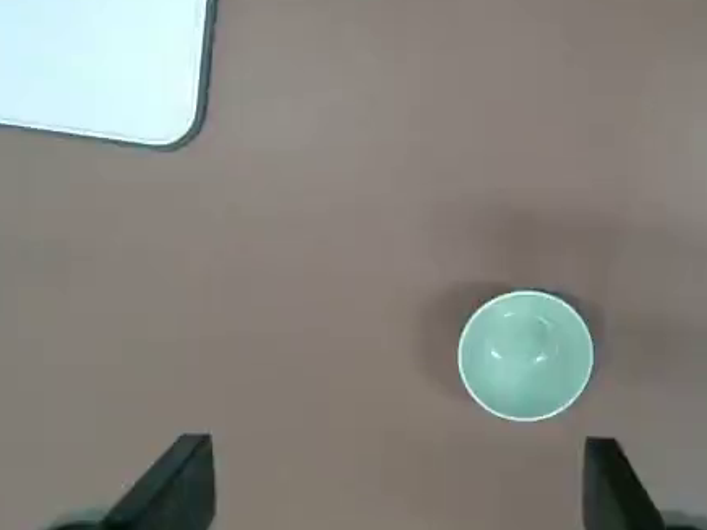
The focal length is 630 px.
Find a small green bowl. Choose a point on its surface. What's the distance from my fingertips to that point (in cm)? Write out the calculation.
Where the fingertips would meet: at (402, 448), depth ~ 15.6 cm
Small green bowl: at (526, 355), depth ~ 59.8 cm
Forward = object depth - fingertip depth = 59.8 - 15.6 = 44.2 cm
Right of the fingertips ~ 9.4 cm
Down from the fingertips ~ 5.6 cm
Total distance = sqrt(forward**2 + right**2 + down**2) = sqrt(44.2**2 + 9.4**2 + 5.6**2) = 45.5 cm
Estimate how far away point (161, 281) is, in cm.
61.5
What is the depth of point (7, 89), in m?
0.588
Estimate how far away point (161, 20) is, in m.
0.577
